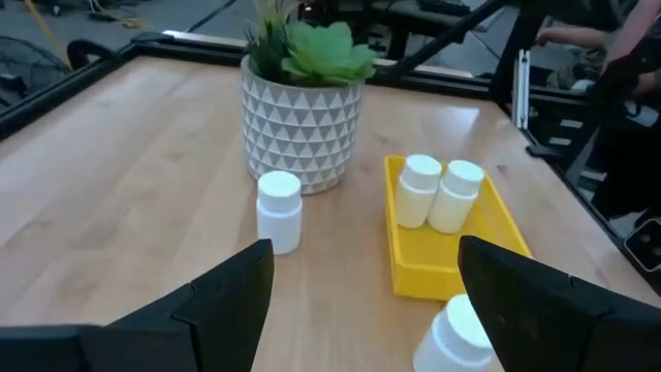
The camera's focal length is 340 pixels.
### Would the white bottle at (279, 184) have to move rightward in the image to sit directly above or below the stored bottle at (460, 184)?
yes

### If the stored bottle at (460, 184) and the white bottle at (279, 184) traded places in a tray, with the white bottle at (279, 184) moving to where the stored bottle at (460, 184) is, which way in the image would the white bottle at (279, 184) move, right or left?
right

